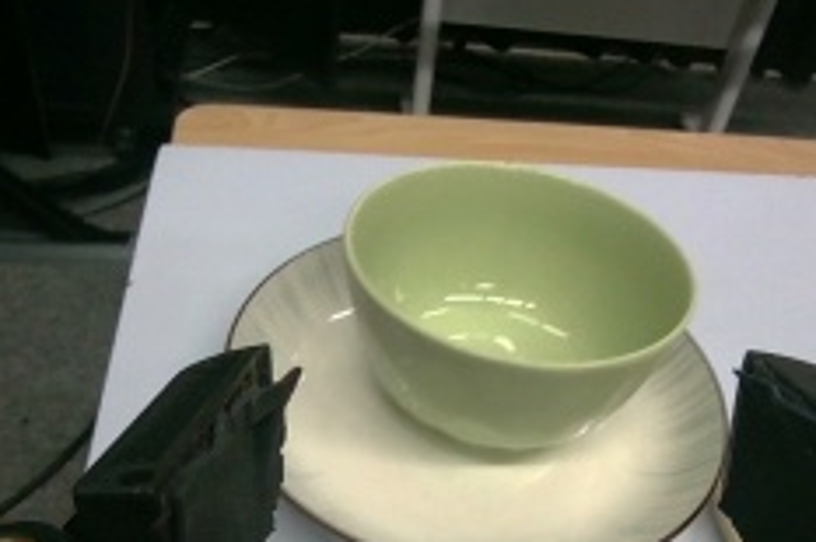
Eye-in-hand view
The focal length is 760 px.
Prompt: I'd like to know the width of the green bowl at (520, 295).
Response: approximately 11.3 centimetres

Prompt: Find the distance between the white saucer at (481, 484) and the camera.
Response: approximately 26.8 centimetres

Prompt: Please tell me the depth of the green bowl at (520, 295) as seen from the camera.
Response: approximately 32.0 centimetres

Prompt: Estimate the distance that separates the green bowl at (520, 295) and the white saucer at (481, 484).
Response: approximately 9.1 centimetres

